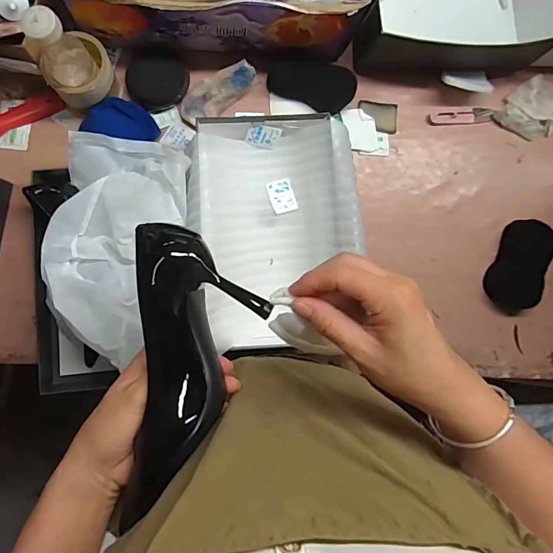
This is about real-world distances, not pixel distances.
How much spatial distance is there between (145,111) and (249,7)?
209 millimetres

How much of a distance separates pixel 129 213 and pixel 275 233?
214 mm

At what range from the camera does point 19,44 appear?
45.0 cm

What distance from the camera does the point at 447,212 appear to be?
64.9 centimetres

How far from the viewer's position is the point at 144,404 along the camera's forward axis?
323mm

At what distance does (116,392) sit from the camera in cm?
32.8

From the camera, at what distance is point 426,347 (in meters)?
0.290

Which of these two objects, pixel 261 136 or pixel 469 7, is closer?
pixel 261 136

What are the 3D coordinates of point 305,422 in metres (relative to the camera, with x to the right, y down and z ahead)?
(0.019, 0.108, 0.345)

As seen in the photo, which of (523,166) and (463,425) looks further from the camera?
(523,166)

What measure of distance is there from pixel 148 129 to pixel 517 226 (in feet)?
1.828

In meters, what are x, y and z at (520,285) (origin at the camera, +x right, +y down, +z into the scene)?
(0.336, 0.006, 0.645)

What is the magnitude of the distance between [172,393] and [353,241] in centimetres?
29.3

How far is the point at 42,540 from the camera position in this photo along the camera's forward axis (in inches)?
12.24

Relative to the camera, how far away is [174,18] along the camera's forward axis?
18.69 inches

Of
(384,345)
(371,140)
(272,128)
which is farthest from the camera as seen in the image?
(371,140)

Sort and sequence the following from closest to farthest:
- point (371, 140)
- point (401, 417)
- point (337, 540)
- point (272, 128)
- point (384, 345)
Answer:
point (337, 540) < point (384, 345) < point (401, 417) < point (272, 128) < point (371, 140)

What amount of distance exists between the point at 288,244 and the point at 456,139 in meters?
0.303

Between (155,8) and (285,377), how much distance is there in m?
0.450

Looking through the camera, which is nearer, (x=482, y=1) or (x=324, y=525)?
(x=324, y=525)

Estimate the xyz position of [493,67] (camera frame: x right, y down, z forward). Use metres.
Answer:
(0.311, -0.308, 0.612)

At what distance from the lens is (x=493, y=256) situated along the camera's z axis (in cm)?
65.9

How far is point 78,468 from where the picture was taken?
12.69 inches
